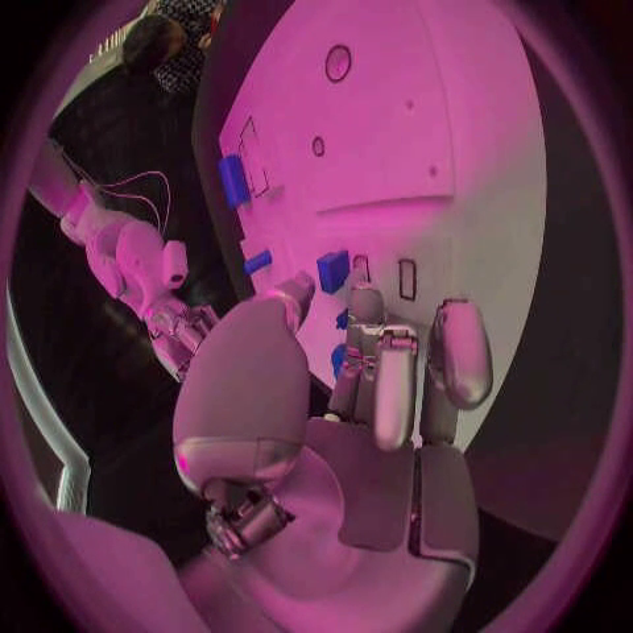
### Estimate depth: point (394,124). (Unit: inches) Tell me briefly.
Point (394,124) has a depth from the camera of 2.9 inches.

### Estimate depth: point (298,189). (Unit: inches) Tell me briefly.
Point (298,189) has a depth from the camera of 6.0 inches.

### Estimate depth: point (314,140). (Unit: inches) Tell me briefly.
Point (314,140) has a depth from the camera of 4.5 inches.

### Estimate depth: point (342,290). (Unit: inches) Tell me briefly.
Point (342,290) has a depth from the camera of 6.6 inches.

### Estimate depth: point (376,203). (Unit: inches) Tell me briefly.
Point (376,203) has a depth from the camera of 4.3 inches.

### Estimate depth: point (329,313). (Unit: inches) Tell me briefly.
Point (329,313) has a depth from the camera of 7.9 inches.

